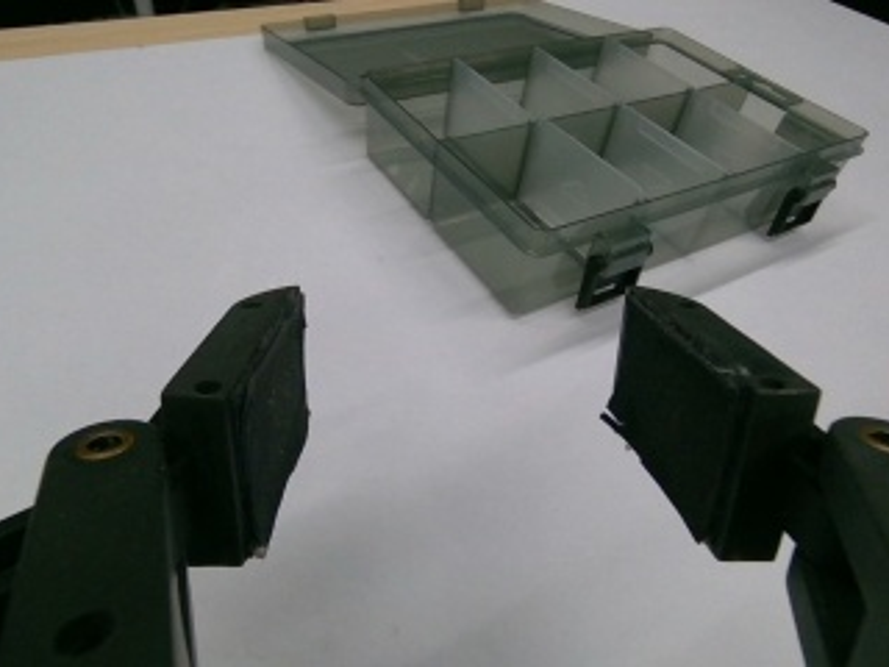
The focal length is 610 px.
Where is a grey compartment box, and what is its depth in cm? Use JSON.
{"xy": [565, 184], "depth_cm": 24.7}
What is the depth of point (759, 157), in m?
0.270
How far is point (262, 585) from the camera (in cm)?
15.1
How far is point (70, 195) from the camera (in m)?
0.248
